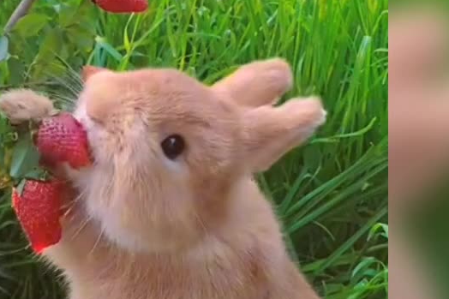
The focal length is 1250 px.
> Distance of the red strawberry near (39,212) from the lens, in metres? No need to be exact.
0.65 metres.
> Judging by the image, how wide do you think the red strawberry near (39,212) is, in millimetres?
23 millimetres.
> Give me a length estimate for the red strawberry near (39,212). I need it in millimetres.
36 millimetres.
